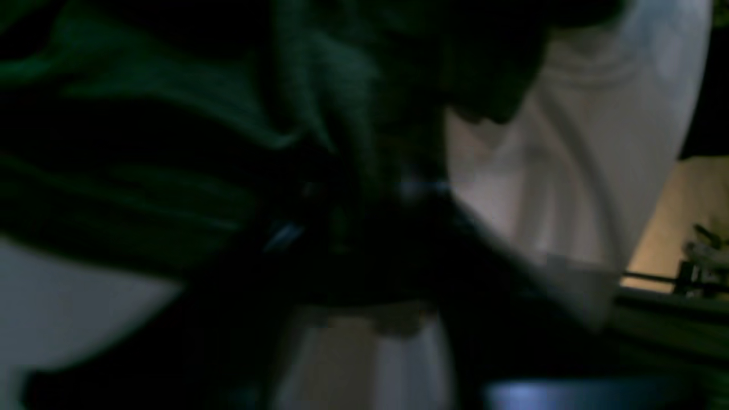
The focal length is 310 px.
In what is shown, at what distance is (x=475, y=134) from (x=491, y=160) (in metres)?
0.01

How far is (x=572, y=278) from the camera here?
0.513ft

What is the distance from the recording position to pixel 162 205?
0.308ft

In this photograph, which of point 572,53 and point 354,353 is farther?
point 572,53

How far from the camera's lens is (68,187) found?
8.8 centimetres

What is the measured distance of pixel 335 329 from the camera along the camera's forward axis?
0.11m

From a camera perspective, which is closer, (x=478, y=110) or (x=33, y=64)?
(x=33, y=64)

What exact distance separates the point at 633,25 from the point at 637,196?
0.11 m

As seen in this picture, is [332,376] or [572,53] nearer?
[332,376]

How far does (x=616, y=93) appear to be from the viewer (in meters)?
0.18

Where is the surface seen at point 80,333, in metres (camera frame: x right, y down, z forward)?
(-0.084, 0.036, 0.088)

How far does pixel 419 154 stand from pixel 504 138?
0.05 m

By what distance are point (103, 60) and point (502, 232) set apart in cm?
15.9

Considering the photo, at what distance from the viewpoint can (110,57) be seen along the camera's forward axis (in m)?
0.09

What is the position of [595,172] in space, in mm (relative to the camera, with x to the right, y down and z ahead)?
(122, -19, 167)

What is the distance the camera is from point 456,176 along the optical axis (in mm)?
133

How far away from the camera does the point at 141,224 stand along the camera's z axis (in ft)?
0.30

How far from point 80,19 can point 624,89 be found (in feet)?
0.83

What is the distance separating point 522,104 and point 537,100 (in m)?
0.01

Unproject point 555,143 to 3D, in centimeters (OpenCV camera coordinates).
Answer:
(9.4, -3.3, 15.8)

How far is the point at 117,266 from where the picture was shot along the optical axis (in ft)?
0.29
